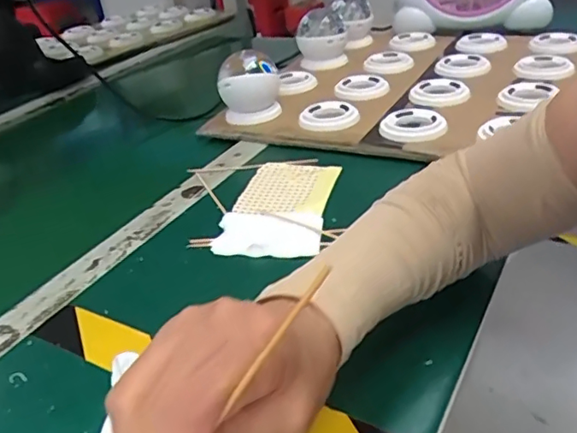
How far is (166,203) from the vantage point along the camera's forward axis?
580 mm

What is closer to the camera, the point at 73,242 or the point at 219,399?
the point at 219,399

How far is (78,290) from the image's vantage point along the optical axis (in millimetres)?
470

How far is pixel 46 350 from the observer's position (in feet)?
1.325

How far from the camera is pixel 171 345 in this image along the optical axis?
0.716 feet

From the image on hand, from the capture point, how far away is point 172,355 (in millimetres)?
213

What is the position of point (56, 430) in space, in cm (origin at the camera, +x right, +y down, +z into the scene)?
(-14.5, 13.4, 34.6)

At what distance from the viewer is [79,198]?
2.962 ft

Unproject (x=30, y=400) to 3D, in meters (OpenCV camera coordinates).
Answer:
(-0.172, 0.123, 0.368)

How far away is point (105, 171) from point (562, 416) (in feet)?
3.397

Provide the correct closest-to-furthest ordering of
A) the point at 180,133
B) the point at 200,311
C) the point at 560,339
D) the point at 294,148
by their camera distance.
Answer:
the point at 200,311 → the point at 294,148 → the point at 180,133 → the point at 560,339

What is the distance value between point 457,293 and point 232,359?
0.239 m

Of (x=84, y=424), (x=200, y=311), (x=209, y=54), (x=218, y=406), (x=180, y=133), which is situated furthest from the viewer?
(x=209, y=54)

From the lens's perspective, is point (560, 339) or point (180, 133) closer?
point (180, 133)

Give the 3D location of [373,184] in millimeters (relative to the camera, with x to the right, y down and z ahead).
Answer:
(86, -33, 577)

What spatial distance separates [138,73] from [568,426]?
1172mm

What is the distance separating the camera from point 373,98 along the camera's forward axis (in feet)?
2.472

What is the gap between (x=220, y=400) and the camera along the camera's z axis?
7.50 inches

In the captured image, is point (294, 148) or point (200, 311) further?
point (294, 148)

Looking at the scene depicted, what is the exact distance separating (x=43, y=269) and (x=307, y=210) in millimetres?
642

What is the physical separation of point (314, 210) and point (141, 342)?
0.210 meters

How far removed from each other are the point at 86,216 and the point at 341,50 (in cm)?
51.5

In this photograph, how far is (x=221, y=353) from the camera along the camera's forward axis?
0.666 feet
